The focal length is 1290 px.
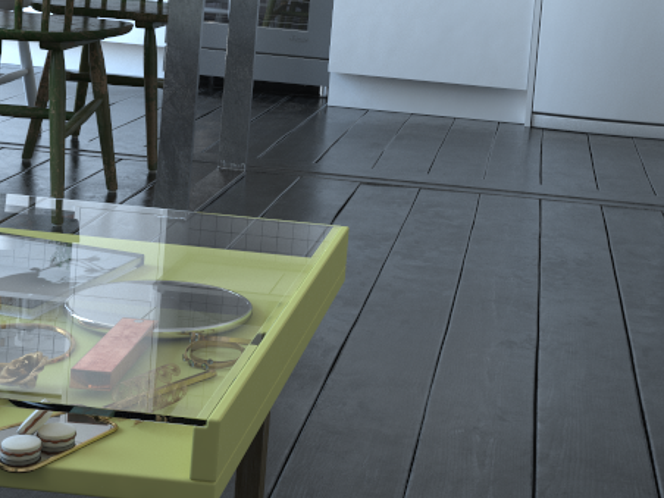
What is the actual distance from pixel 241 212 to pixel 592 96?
2.04 meters

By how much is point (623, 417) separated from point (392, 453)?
41cm

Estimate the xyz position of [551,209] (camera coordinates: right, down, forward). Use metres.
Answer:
(0.60, -0.10, 3.58)

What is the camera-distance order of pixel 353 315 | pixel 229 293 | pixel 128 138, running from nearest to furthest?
1. pixel 353 315
2. pixel 128 138
3. pixel 229 293

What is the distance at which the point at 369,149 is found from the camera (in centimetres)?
430

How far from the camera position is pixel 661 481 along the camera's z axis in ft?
6.21

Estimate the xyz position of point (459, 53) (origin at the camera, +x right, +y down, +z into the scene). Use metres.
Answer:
(0.48, -0.74, 4.96)

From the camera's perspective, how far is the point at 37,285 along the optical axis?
7.67m

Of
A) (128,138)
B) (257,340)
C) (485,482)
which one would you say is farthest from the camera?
(257,340)

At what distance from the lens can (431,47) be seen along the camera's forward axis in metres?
4.97

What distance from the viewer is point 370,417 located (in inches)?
81.6

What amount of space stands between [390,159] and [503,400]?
6.72 ft

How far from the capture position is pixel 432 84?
5078 millimetres

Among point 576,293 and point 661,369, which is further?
point 576,293

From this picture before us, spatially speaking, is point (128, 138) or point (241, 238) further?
point (241, 238)

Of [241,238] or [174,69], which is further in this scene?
[241,238]

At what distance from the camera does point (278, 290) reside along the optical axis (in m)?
7.59

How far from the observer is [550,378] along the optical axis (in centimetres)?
228

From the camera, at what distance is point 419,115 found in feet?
16.7

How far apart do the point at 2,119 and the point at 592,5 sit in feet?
7.07

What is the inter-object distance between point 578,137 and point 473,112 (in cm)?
46

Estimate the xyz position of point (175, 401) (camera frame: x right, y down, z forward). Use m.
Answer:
(-1.01, 0.97, 9.10)

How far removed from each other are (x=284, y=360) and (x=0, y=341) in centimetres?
743
